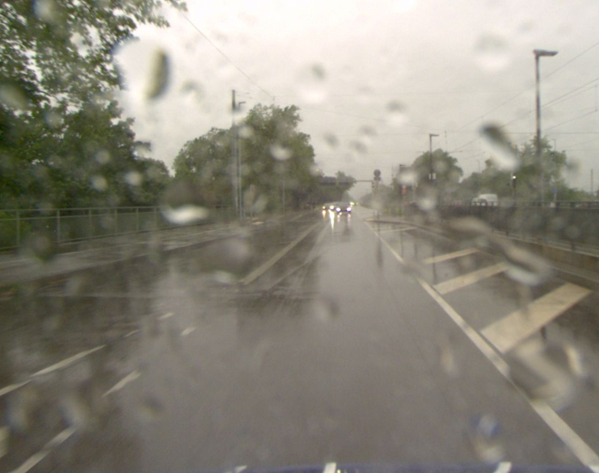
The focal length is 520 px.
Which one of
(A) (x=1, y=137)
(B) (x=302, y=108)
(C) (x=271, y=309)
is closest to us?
(C) (x=271, y=309)

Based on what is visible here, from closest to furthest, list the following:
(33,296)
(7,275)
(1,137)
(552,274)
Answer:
(552,274)
(33,296)
(7,275)
(1,137)

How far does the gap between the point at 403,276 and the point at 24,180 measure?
31302mm

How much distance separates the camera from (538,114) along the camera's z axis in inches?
474

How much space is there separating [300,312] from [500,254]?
24.0ft

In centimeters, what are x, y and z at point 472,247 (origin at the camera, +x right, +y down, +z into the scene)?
(544, 33, 1580)

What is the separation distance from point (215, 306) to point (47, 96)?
13.0m

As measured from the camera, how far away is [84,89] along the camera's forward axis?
1774 centimetres

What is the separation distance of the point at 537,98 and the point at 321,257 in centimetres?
724

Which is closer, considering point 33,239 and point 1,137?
point 1,137

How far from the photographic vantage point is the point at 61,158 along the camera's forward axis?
34.3 metres

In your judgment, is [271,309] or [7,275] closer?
[271,309]

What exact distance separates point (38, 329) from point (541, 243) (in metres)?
10.3

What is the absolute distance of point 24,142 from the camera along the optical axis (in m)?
15.6

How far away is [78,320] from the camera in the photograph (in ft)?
27.0

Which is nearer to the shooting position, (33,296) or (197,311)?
(197,311)

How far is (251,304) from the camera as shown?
28.9 feet

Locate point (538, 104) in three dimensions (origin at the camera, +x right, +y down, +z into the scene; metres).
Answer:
(5.85, -3.22, 12.04)

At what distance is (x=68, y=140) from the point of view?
1369 inches

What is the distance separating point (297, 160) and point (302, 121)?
466 centimetres

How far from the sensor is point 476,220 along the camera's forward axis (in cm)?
1762

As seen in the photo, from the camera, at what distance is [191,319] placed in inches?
315

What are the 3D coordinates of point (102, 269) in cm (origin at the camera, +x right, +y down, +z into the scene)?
(-498, 81, 1365)
